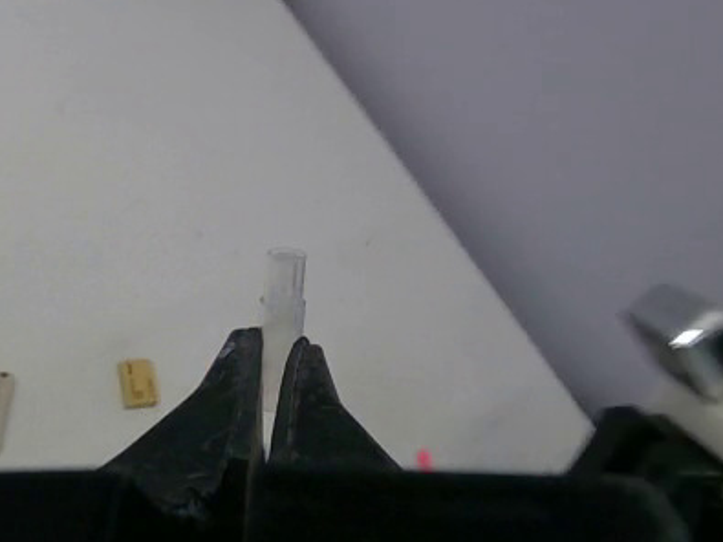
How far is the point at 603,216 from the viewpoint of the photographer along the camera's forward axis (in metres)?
0.725

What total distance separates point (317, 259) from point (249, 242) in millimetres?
68

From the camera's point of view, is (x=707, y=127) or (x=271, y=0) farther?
(x=271, y=0)

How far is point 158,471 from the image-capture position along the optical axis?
78 millimetres

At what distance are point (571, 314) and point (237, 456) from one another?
73.4cm

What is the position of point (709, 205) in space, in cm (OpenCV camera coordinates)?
(30.8, -5.8, 66.0)

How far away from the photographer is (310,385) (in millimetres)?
113

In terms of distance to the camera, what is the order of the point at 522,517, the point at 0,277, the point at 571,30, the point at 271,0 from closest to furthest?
the point at 522,517 → the point at 0,277 → the point at 571,30 → the point at 271,0

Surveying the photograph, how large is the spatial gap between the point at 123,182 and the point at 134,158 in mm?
30

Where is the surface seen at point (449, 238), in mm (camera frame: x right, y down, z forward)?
(93, -34, 785)

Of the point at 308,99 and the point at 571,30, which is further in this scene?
the point at 308,99

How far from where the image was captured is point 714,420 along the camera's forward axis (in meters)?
0.306

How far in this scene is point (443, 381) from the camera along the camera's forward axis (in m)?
0.670

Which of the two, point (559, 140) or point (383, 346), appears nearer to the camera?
point (383, 346)

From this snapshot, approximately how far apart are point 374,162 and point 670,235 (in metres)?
0.301

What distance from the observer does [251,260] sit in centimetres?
61.9

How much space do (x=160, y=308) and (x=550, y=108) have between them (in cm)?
42.8

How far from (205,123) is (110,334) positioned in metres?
0.249

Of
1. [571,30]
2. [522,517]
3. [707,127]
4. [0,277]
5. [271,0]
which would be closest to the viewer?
[522,517]

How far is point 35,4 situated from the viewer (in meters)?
0.631

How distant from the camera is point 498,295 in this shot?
2.564ft

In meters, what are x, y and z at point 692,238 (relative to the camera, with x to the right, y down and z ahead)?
(0.302, -0.029, 0.678)

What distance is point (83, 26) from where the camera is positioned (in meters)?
0.650
